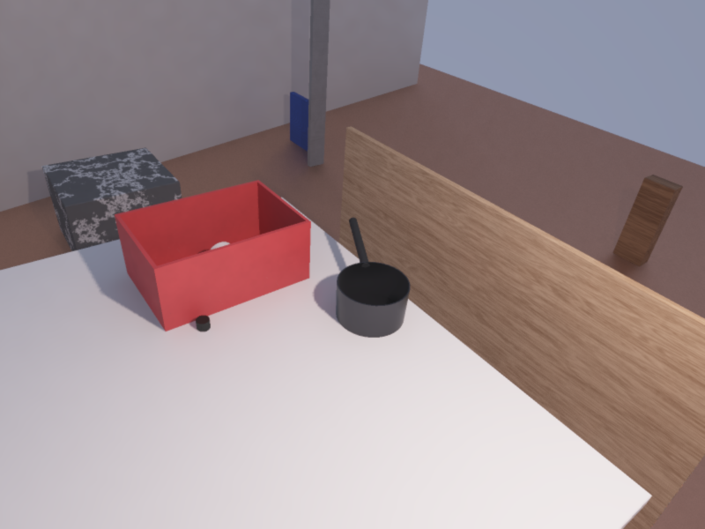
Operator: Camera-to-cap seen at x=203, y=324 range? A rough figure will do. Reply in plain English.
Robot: 1.15 metres or so.
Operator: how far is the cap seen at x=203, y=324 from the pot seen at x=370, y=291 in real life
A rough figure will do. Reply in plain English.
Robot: 0.41 metres or so.
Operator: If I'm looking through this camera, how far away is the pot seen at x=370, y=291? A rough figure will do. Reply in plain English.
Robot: I'd estimate 1.31 metres.
